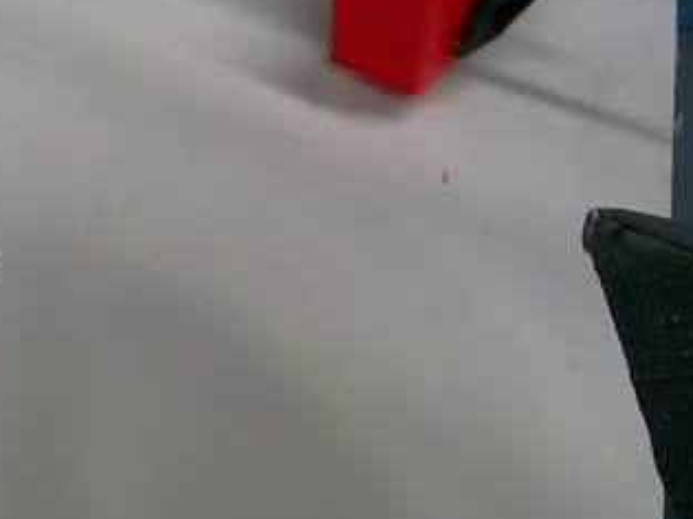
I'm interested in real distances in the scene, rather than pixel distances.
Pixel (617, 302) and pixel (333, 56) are 18.3 centimeters apart.
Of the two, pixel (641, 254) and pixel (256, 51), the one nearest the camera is pixel (641, 254).
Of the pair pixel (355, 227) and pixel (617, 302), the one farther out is pixel (355, 227).
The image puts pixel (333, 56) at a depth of 26.8 centimeters.
